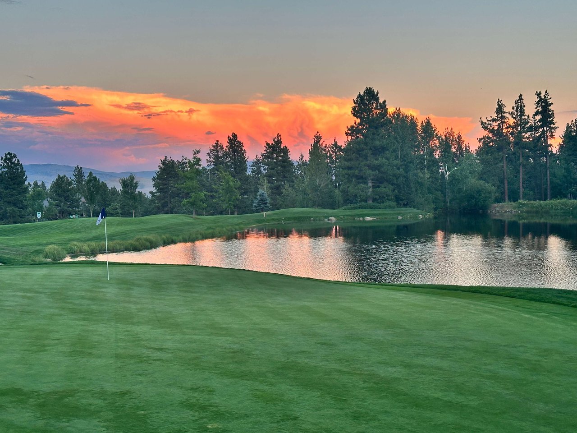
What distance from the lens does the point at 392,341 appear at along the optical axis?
10.9m

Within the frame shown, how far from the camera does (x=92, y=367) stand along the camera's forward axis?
27.7ft

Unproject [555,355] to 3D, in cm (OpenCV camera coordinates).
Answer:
(569, 295, 1030)

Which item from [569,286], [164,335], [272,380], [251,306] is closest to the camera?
[272,380]

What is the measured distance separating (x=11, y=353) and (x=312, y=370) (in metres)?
5.56

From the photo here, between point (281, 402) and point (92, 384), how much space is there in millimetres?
3036

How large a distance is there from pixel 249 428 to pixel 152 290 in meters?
11.7

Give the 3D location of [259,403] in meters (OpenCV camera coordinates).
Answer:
(-0.43, 2.75, 7.12)

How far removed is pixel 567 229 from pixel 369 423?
73.5 meters

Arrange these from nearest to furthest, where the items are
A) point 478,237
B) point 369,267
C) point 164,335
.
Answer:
point 164,335 → point 369,267 → point 478,237

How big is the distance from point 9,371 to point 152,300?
284 inches

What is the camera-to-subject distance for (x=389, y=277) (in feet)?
113

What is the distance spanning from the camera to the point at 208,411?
680cm

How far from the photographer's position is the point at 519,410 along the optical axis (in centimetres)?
732

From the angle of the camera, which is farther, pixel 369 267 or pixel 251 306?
pixel 369 267

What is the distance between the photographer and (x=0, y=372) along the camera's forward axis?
798cm

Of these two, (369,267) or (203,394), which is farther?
(369,267)

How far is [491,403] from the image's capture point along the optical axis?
7500mm

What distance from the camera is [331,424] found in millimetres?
6547

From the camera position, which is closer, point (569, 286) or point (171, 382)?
point (171, 382)

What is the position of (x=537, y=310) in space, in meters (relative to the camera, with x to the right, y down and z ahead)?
(8.47, 3.21, 16.44)

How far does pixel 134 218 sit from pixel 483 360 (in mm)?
72154

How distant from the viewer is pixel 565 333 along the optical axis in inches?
491
